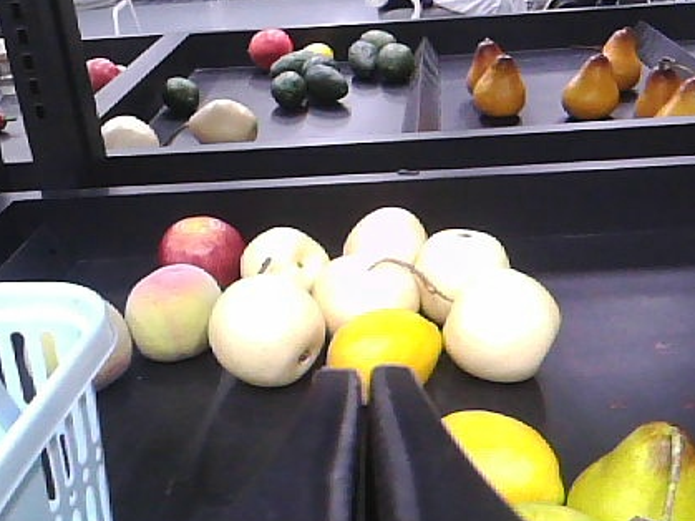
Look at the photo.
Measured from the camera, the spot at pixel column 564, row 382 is 60 cm away.
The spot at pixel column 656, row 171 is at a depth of 78 cm.
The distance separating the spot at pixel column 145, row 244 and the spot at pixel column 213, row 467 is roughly 35 cm.
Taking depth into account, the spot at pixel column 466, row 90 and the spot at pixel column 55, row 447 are 104 cm apart.
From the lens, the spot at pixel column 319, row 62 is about 133 cm away.
